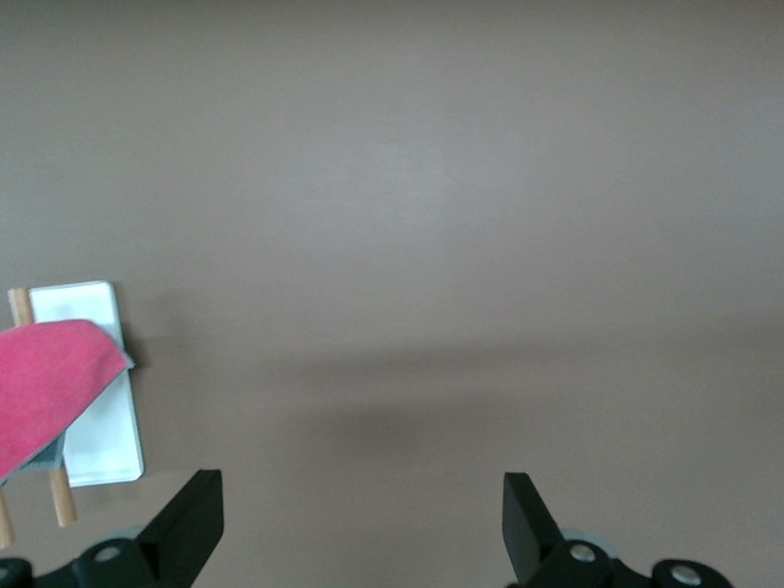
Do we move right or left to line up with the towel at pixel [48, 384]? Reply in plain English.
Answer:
Left, that's it.
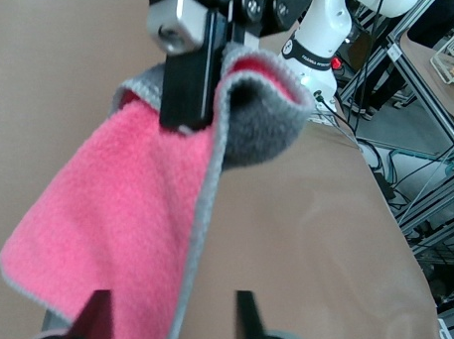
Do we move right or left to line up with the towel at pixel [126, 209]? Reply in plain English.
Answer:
Left, that's it.
